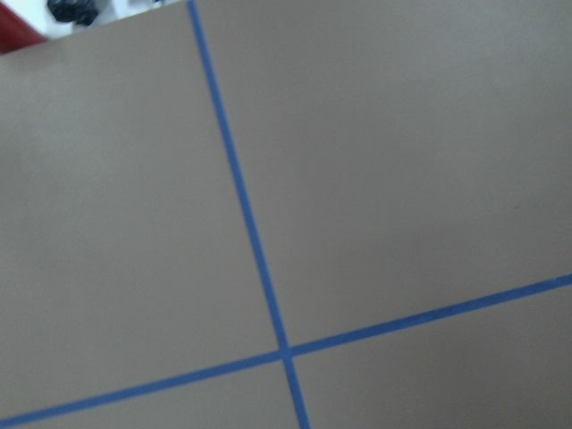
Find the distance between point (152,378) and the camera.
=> 16.1 inches
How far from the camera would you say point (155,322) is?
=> 16.4 inches
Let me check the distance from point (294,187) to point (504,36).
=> 10.7 inches
